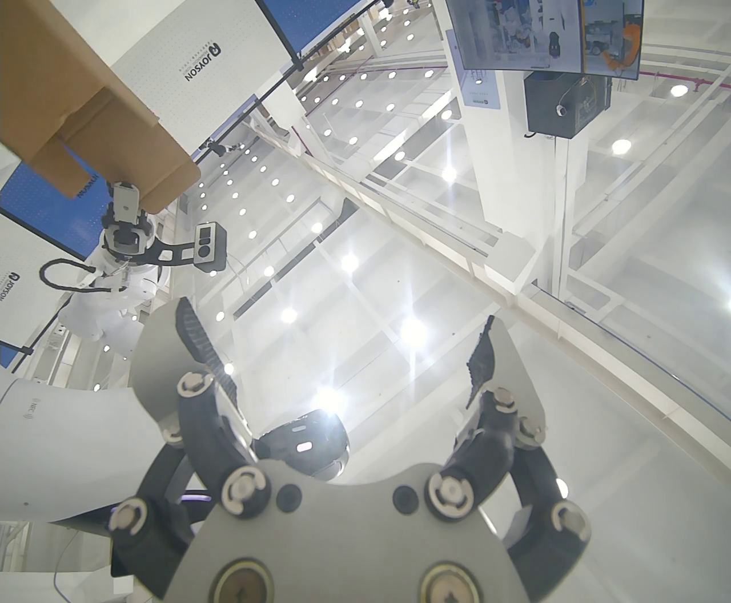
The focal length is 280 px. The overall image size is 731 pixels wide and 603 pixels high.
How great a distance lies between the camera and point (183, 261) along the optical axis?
0.40 meters

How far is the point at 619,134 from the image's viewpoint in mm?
4685

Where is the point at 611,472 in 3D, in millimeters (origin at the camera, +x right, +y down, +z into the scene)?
(3736, 2353, 3552)

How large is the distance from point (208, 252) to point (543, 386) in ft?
17.39

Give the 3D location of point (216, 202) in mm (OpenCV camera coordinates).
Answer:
(-4304, -3392, 8732)

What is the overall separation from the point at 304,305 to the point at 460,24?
553.9 centimetres

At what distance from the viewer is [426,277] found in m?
6.04

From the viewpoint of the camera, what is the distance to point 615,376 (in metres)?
3.90

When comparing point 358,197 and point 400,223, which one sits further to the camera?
point 358,197

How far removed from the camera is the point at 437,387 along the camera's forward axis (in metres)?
4.91

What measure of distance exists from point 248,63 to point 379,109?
21.020 feet

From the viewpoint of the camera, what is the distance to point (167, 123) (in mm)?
2336

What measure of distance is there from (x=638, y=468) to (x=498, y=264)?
354.9cm

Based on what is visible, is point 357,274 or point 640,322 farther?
point 357,274

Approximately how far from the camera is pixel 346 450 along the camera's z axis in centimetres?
68.4

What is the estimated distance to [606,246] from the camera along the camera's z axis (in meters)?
4.64
